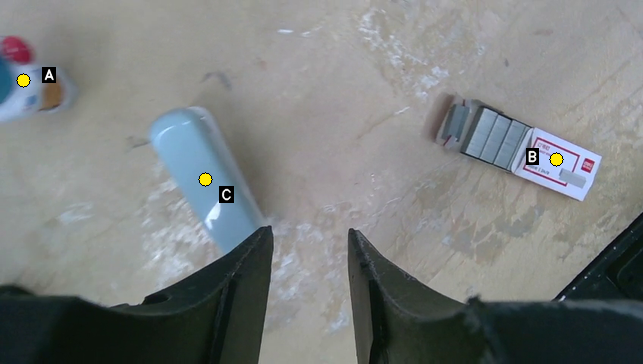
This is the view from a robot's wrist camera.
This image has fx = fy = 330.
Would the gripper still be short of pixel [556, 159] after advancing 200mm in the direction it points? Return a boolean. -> false
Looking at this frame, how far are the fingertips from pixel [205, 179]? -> about 76mm
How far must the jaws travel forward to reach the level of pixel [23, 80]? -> about 65mm
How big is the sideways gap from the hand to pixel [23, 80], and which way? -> left by 143mm
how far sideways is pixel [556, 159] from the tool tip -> right by 189mm
